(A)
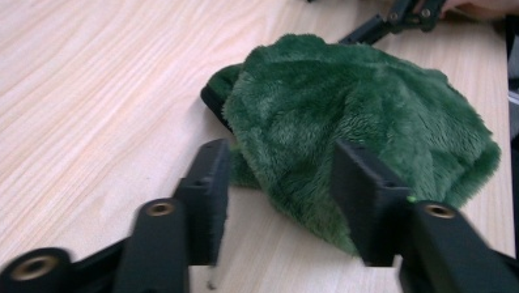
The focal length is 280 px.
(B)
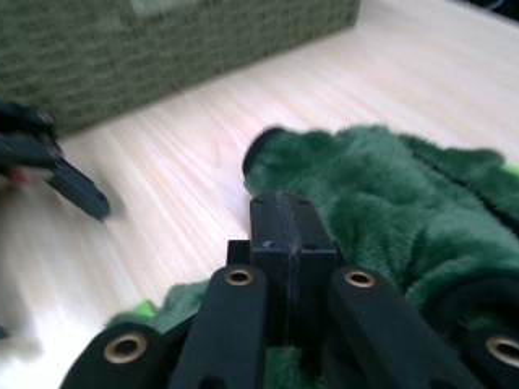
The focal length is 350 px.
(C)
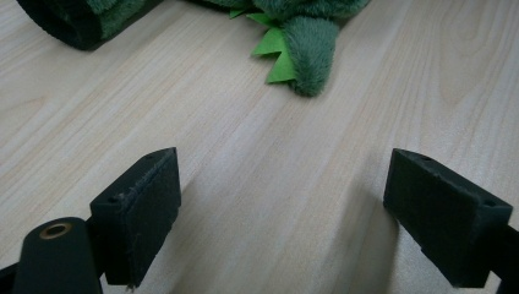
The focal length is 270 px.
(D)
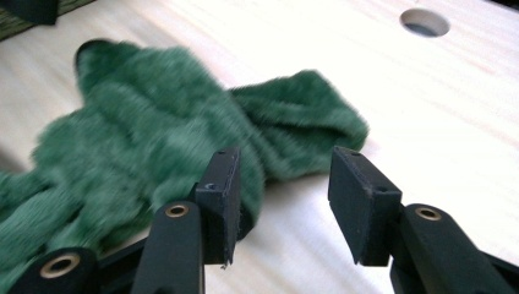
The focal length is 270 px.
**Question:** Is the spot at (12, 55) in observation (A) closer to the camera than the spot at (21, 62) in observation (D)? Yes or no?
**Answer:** Yes.

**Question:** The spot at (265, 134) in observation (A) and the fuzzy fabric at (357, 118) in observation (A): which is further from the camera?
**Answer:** The spot at (265, 134) in observation (A).

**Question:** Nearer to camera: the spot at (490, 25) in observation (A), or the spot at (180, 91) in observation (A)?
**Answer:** The spot at (180, 91) in observation (A).

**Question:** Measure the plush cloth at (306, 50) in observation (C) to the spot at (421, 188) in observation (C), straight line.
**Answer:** Approx. 0.078 m.

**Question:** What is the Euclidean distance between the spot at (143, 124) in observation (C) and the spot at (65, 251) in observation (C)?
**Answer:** Approx. 0.078 m.

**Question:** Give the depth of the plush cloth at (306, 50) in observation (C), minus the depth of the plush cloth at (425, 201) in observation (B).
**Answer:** -0.040 m.

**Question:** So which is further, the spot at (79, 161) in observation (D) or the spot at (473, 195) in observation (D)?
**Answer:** The spot at (473, 195) in observation (D).

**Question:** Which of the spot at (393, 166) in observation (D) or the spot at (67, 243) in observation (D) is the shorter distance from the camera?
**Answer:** The spot at (67, 243) in observation (D).

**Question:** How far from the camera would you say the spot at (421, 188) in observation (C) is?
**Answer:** Approx. 0.073 m.

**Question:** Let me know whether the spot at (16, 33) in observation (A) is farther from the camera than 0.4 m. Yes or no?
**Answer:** No.

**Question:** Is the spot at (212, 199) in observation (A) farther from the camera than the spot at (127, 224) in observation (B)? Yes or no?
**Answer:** No.

